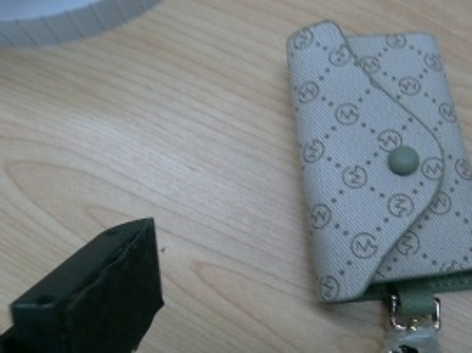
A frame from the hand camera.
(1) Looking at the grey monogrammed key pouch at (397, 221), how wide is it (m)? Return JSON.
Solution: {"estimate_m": 0.059}
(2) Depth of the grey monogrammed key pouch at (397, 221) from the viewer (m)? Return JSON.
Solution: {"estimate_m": 0.124}
